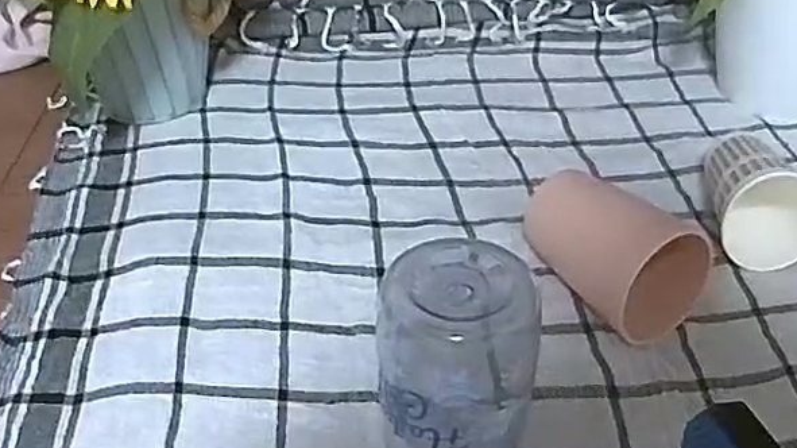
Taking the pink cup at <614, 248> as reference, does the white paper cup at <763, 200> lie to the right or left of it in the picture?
right
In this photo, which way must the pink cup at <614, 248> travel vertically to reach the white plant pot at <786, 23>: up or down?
up
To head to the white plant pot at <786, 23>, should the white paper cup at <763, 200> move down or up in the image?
up
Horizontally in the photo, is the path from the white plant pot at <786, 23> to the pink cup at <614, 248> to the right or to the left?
left
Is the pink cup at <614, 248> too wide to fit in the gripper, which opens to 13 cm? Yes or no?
no
